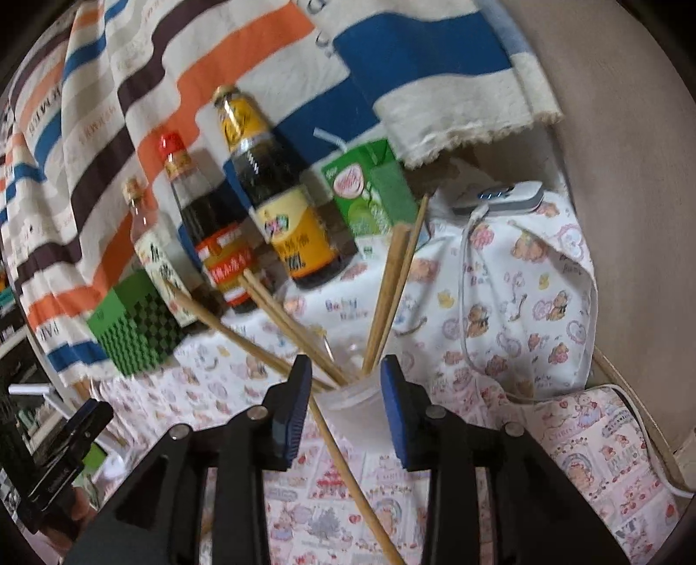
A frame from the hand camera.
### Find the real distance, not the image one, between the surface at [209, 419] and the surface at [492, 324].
455 mm

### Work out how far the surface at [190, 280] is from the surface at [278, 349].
159 mm

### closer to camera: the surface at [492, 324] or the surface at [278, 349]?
the surface at [492, 324]

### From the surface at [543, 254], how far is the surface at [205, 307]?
409 mm

